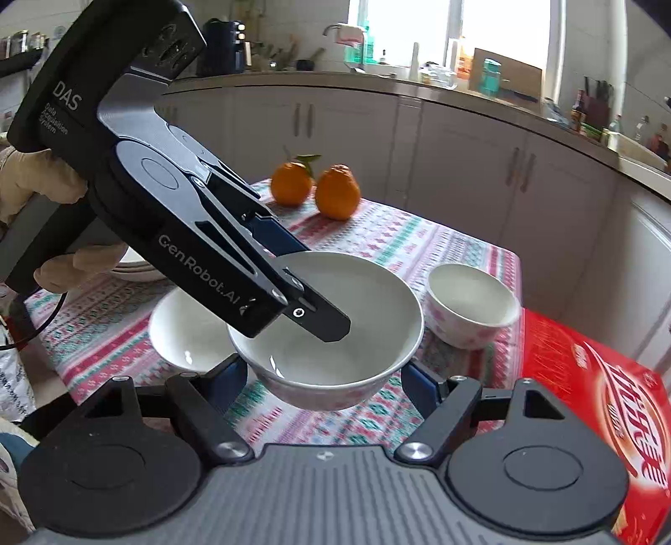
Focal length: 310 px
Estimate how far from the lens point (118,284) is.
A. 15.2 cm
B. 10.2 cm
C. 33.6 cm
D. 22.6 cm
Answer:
C. 33.6 cm
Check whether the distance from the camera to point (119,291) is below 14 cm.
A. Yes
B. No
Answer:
B. No
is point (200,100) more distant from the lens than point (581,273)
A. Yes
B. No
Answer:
A. Yes
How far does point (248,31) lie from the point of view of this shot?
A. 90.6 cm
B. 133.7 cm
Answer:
B. 133.7 cm
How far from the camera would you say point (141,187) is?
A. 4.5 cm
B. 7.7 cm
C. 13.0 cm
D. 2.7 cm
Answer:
B. 7.7 cm
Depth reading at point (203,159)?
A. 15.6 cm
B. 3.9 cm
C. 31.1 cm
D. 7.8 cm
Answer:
A. 15.6 cm
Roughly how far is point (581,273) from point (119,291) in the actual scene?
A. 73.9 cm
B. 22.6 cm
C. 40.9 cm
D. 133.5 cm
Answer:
D. 133.5 cm
